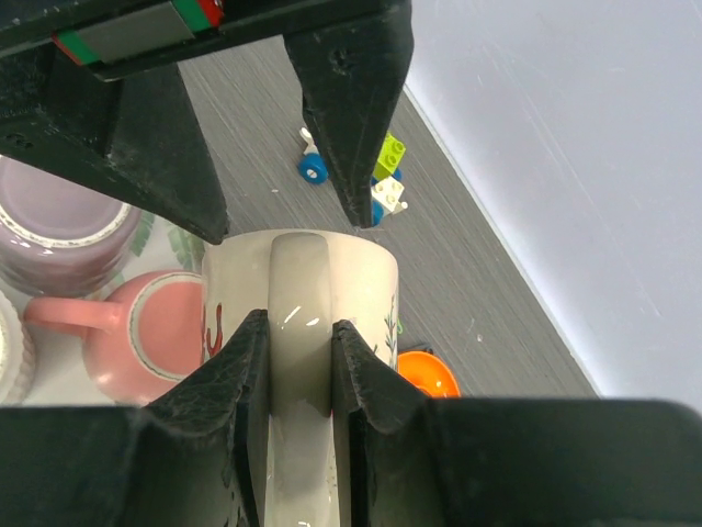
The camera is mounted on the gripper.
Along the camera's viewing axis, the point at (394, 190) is 44.8 cm out.
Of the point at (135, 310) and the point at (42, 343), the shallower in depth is the point at (135, 310).
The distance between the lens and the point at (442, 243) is 50.6 cm.
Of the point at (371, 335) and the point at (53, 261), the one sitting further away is the point at (53, 261).
